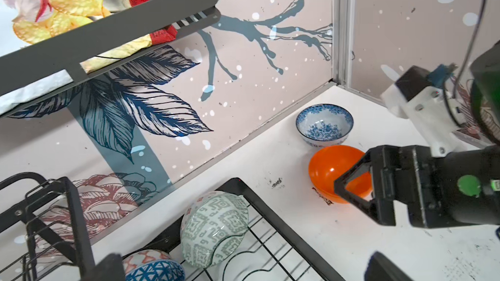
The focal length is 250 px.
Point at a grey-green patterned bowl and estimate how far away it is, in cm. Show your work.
Pixel: (215, 230)
Edge pixels: (192, 213), (238, 245)
Span in pixels = √((238 - 192)² + (245 - 213)²) = 56 px
True span ≈ 9.2 cm
Distance = focal length · true span / span in pixels = 250 · 9.2 / 56 = 41.1 cm
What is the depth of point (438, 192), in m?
0.215
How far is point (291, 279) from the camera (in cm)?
37.8
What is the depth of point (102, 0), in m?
0.281
